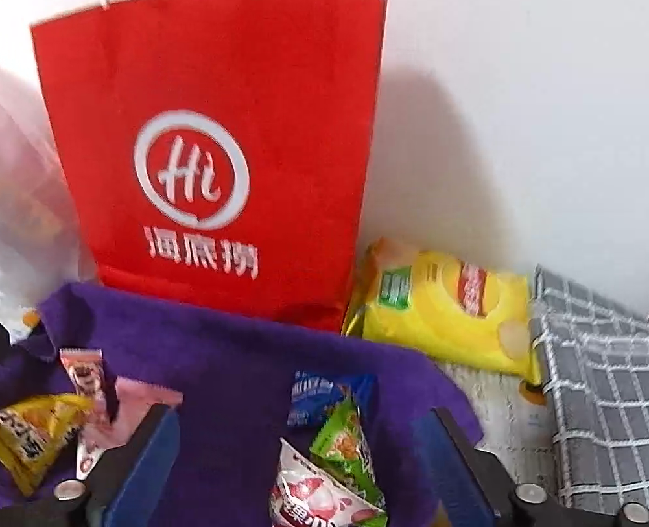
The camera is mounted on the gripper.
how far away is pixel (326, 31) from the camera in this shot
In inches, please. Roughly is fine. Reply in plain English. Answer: Looking through the camera, pixel (326, 31) is about 7 in away.
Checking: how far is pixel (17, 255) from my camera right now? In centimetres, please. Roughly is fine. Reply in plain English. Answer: From the viewpoint of this photo, pixel (17, 255) is 28 cm away.
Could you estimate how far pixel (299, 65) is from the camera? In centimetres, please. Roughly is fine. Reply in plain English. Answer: The camera sees pixel (299, 65) at a depth of 19 cm.
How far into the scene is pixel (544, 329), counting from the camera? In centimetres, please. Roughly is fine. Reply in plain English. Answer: Measured from the camera, pixel (544, 329) is 30 cm away.
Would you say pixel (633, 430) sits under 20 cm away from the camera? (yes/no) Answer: No
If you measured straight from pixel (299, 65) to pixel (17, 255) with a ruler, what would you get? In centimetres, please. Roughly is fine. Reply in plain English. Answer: The distance from pixel (299, 65) to pixel (17, 255) is 29 cm.
